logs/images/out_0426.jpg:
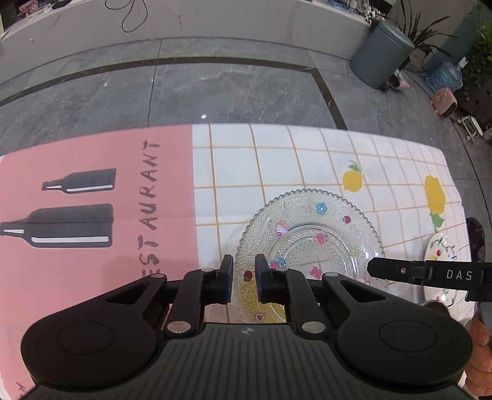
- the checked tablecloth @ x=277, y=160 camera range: 0.24m
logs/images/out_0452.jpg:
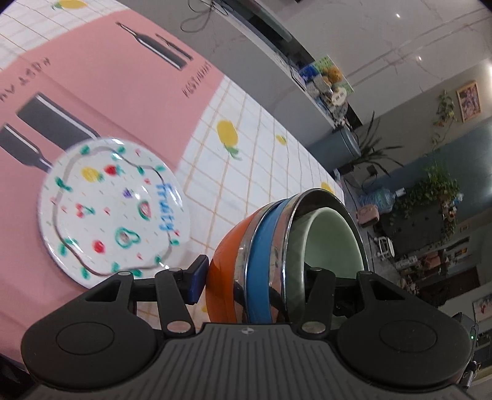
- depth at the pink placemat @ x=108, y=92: 0.22m
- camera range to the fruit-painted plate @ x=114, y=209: 0.17m
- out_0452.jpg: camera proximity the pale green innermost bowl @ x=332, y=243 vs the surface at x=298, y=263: the surface at x=298, y=263
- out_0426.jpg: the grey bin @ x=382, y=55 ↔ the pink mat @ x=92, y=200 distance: 1.35m
